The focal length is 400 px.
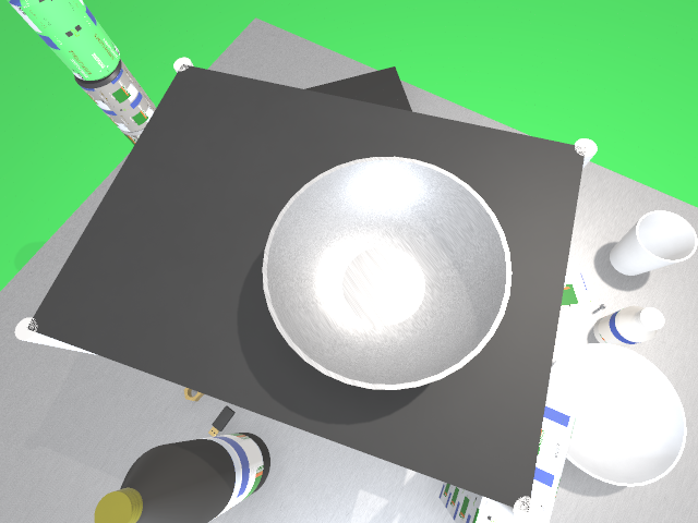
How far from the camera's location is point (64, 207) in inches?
67.48

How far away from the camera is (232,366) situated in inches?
11.65

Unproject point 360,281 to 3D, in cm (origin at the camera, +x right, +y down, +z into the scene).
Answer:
(0.9, 1.5, 30.7)

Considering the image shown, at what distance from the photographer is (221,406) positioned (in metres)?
0.635

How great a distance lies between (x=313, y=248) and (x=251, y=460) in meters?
0.359

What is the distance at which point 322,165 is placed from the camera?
35.2 cm

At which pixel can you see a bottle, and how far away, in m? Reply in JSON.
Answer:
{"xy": [628, 326], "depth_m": 0.554}

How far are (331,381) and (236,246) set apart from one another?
0.134 meters

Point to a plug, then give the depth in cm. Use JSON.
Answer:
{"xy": [221, 421], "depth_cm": 62.0}

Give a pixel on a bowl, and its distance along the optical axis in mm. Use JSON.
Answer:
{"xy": [386, 272], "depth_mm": 308}

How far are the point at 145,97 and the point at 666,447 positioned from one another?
936 mm

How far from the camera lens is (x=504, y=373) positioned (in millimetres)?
280

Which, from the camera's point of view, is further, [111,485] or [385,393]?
[111,485]

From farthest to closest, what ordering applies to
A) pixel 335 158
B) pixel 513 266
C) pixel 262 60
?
pixel 262 60 → pixel 335 158 → pixel 513 266

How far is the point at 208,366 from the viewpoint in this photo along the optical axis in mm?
297

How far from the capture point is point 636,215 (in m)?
0.695

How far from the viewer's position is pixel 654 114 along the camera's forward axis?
1.656m

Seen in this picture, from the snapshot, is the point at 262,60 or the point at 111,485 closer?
the point at 111,485

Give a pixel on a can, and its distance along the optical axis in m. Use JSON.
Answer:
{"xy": [120, 98], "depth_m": 0.632}

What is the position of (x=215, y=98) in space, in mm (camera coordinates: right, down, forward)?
(-129, -157, 387)

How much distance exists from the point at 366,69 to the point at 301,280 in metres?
0.707
